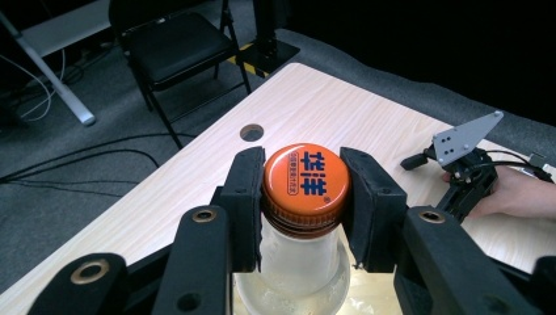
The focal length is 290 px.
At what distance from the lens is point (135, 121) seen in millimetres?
1569

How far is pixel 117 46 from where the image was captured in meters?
2.073

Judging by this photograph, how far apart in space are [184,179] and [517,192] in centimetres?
51.9

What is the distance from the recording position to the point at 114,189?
4.291 ft

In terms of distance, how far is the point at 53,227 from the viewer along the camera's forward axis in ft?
3.979

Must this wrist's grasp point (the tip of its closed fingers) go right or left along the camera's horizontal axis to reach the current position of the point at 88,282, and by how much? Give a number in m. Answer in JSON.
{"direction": "left", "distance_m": 0.045}

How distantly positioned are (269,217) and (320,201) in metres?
0.017

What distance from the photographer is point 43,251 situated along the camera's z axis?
115.0cm

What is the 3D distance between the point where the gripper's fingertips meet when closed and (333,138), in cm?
46.3

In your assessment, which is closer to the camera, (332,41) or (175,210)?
(175,210)

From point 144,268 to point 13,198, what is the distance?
1.748m

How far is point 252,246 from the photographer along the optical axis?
0.257 ft

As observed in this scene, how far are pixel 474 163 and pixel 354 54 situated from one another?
54.59 inches

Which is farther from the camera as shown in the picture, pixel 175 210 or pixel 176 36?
pixel 176 36

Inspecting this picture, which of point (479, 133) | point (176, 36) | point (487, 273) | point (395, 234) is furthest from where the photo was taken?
point (176, 36)

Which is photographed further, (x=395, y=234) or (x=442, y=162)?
(x=442, y=162)

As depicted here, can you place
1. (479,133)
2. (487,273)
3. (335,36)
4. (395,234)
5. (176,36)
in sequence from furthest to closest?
(335,36), (176,36), (479,133), (395,234), (487,273)

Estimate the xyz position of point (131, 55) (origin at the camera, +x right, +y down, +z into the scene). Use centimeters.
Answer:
(-56.5, -39.3, 109.2)

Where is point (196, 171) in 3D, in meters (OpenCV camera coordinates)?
(-0.156, 0.026, 0.539)

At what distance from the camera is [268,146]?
22.18 inches

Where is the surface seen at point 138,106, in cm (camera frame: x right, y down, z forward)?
(-81.0, -29.4, 164.2)

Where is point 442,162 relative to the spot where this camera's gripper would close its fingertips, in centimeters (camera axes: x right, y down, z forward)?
(20.6, -0.2, 25.8)

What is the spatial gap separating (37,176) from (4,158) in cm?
28.0

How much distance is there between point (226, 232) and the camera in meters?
0.064

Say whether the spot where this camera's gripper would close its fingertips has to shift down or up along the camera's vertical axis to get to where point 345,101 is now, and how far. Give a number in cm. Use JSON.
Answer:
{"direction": "up", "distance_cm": 13.0}

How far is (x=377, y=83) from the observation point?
150.1cm

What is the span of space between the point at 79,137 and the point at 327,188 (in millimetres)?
1812
